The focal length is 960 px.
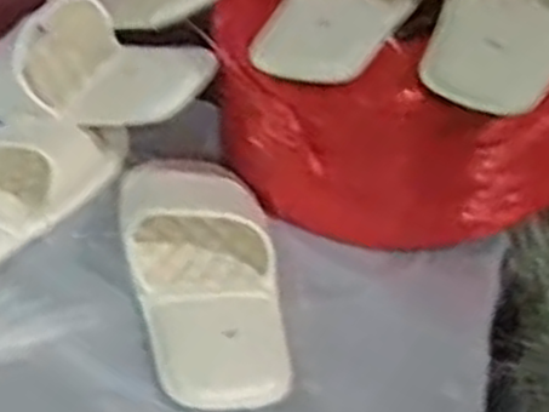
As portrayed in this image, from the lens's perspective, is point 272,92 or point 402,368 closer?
point 402,368

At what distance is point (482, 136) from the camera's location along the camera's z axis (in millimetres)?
646

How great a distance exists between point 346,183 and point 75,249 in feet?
0.639

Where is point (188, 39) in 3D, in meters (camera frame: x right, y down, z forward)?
(-0.066, -0.127, 0.748)

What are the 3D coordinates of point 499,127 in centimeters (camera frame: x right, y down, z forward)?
(14.6, -5.0, 64.3)

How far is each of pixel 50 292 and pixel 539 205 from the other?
36.4 centimetres

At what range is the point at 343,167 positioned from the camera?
2.218 feet

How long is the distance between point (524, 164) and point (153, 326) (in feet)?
0.927

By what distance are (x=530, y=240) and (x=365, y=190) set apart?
0.478 feet

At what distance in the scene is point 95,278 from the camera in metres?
0.652

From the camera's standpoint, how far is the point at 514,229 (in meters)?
0.735

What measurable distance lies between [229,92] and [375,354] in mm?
234

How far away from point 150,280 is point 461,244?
23.0 cm

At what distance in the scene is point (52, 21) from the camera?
0.833 m

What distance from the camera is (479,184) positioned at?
0.688m

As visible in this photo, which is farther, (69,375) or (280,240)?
(280,240)

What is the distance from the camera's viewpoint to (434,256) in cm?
69.7

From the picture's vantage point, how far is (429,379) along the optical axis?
60.1 centimetres

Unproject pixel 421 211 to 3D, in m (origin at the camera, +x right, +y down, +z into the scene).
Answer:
(0.105, 0.005, 0.704)

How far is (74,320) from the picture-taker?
0.628m

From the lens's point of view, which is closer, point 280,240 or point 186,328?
point 186,328
